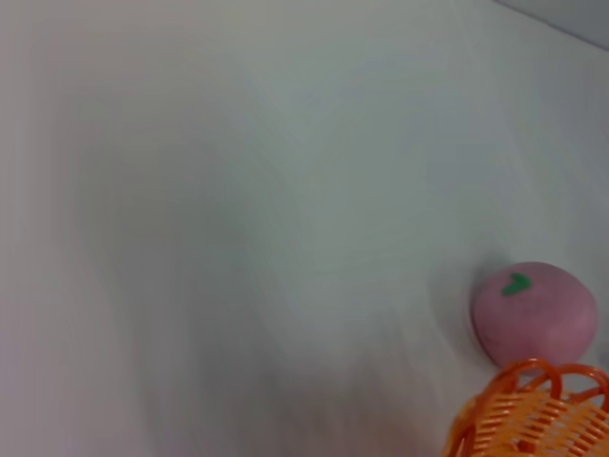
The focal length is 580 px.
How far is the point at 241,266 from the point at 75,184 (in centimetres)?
7.0

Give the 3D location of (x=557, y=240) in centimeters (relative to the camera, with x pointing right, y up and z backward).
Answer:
(18.7, -0.6, -42.2)

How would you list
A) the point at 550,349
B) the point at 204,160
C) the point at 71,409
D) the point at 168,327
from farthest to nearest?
1. the point at 550,349
2. the point at 204,160
3. the point at 168,327
4. the point at 71,409

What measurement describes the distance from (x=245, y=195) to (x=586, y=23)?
1.759 ft

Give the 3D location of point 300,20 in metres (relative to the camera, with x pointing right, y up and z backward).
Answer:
(0.001, 0.120, -0.333)

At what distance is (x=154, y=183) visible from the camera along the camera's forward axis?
226 mm

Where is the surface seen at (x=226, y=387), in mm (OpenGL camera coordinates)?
(-26, -56, -210)

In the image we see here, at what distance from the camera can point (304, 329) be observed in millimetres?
243

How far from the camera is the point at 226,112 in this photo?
267 millimetres

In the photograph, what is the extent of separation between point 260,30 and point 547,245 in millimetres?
248

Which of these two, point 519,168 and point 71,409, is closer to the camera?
point 71,409

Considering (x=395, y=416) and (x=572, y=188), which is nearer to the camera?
(x=395, y=416)

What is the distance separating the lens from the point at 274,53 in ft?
1.004

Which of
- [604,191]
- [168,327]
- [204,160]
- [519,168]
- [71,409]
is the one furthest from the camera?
[604,191]

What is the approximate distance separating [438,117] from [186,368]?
0.258m

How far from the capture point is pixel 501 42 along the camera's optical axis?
508 millimetres

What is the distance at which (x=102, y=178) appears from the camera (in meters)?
0.213

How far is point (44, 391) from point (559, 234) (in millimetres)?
372

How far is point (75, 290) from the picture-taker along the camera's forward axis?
0.624 feet

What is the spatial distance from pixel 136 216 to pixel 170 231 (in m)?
0.014

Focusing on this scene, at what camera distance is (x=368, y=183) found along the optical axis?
311 mm

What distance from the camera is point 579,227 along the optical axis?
455mm

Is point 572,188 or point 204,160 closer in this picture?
point 204,160
